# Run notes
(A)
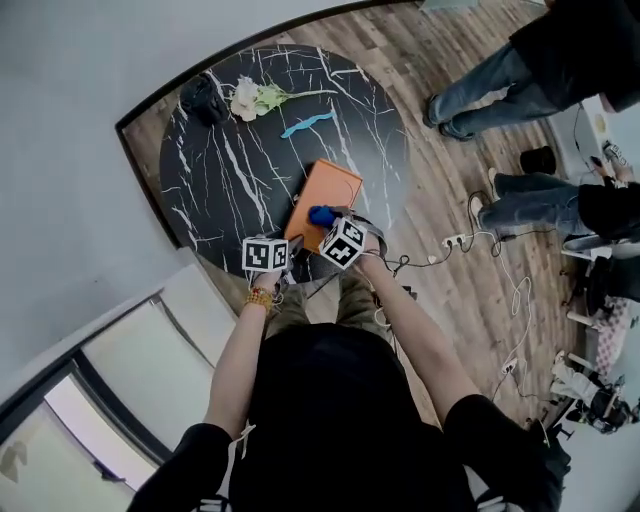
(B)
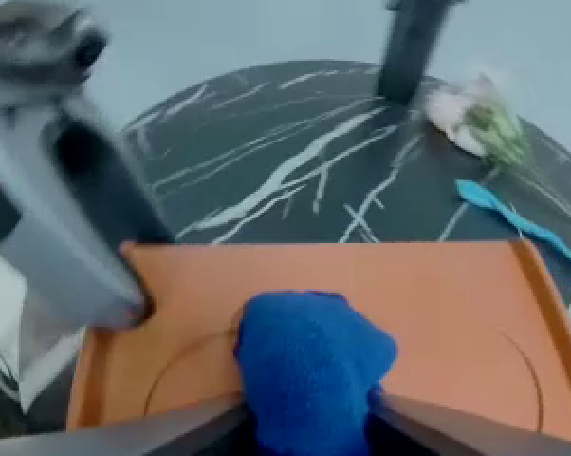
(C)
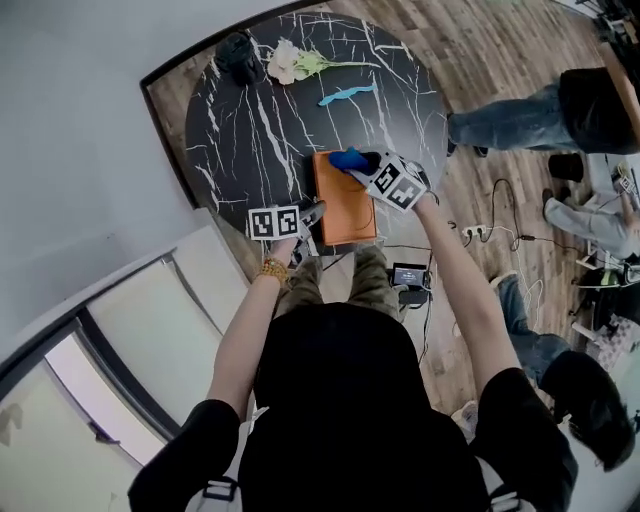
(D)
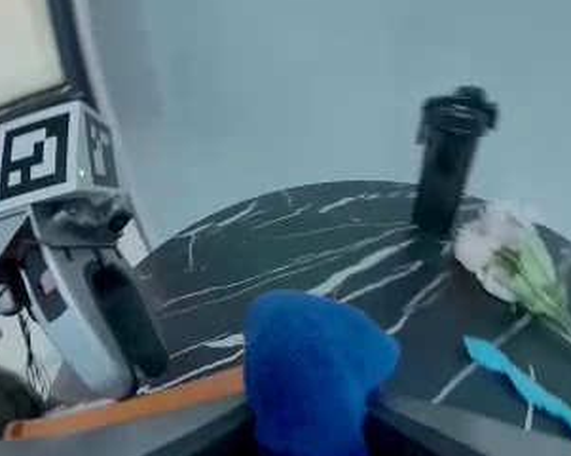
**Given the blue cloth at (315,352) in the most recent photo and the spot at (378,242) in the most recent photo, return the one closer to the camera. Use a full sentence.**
In the depth comparison of the blue cloth at (315,352) in the most recent photo and the spot at (378,242) in the most recent photo, the closer one is the blue cloth at (315,352) in the most recent photo.

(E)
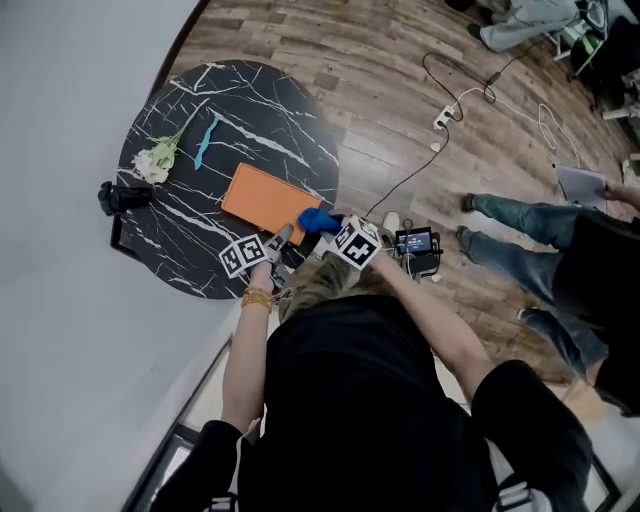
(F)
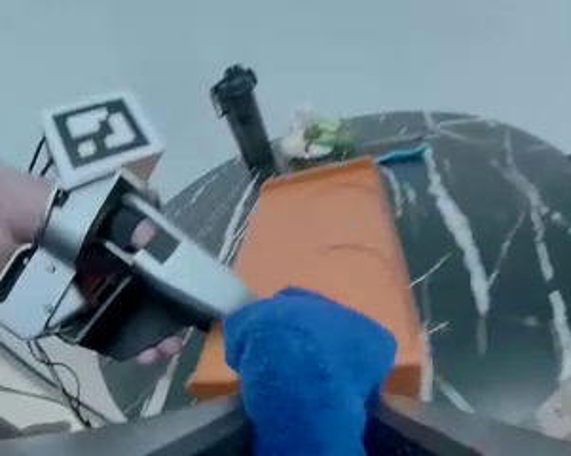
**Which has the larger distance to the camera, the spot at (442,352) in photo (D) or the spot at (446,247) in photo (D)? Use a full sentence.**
Between the spot at (442,352) in photo (D) and the spot at (446,247) in photo (D), the more distant from the lens is the spot at (446,247) in photo (D).

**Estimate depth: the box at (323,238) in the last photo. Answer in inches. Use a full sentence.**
The camera sees the box at (323,238) in the last photo at a depth of 9 inches.

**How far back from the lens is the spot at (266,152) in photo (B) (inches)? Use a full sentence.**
Measured from the camera, the spot at (266,152) in photo (B) is 13 inches away.

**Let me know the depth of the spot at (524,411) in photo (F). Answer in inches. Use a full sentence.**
Relative to the camera, the spot at (524,411) in photo (F) sits at a depth of 5 inches.

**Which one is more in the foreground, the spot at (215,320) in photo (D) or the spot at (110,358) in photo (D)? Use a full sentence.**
Looking at the spot at (215,320) in photo (D) and the spot at (110,358) in photo (D), what sits nearer the lens is the spot at (110,358) in photo (D).

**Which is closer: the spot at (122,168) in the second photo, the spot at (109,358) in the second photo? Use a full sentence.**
Of the spot at (122,168) in the second photo and the spot at (109,358) in the second photo, the lower depth value goes to the spot at (109,358) in the second photo.

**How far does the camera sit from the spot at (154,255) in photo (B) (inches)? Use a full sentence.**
The spot at (154,255) in photo (B) lies at roughly 6 inches from the camera.

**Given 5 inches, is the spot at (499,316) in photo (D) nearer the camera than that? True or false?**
False

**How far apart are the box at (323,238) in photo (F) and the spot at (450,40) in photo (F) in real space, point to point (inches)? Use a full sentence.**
From the box at (323,238) in photo (F) to the spot at (450,40) in photo (F) it is 50 inches.

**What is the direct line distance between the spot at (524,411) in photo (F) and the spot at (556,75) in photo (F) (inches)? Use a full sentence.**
Between the spot at (524,411) in photo (F) and the spot at (556,75) in photo (F), the distance is 67 inches.

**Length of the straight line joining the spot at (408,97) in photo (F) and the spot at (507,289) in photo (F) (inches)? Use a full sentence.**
The spot at (408,97) in photo (F) and the spot at (507,289) in photo (F) sit about 46 inches from each other.

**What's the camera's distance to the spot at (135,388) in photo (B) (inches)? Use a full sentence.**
From the lens, the spot at (135,388) in photo (B) is about 4 inches away.

